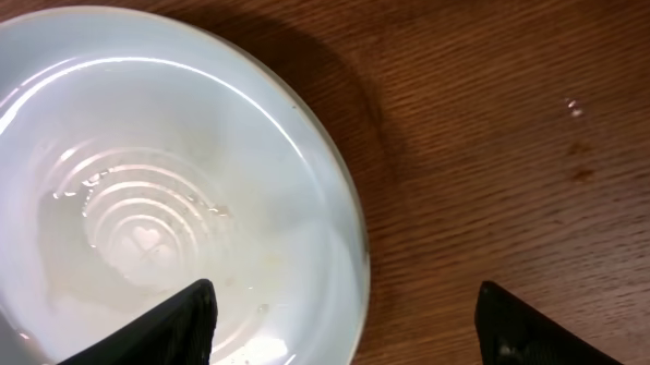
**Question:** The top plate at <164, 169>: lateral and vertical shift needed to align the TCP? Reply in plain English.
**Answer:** Move 7.6 cm to the left and 1.0 cm up.

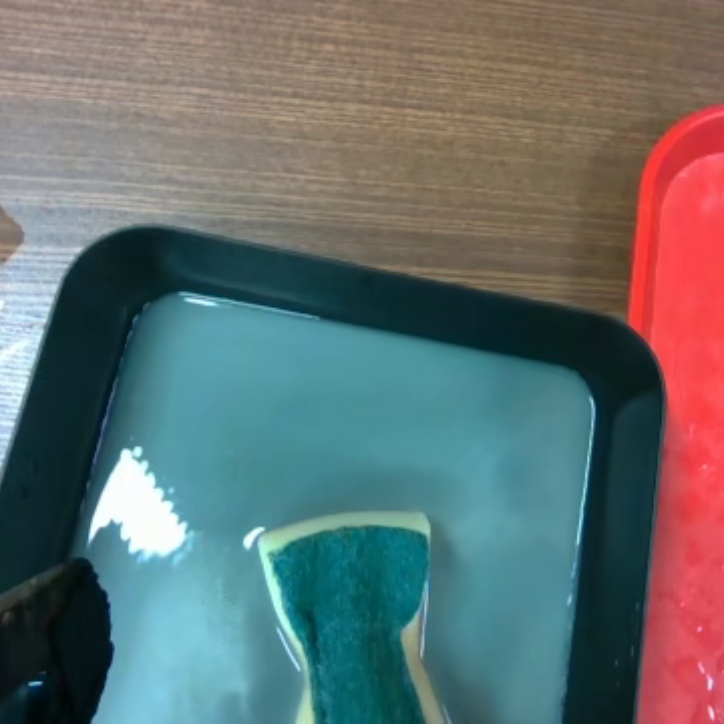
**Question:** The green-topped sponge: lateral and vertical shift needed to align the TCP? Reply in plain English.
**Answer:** Move 2.2 cm to the left and 7.8 cm down.

